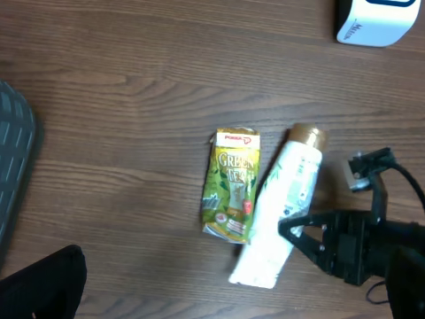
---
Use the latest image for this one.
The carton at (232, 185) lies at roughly three hundred thirty-nine millimetres from the camera.
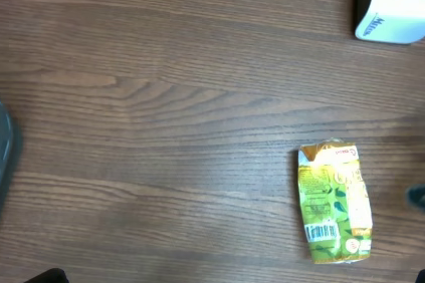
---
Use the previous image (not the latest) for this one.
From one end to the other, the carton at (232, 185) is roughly one hundred thirty-two millimetres.
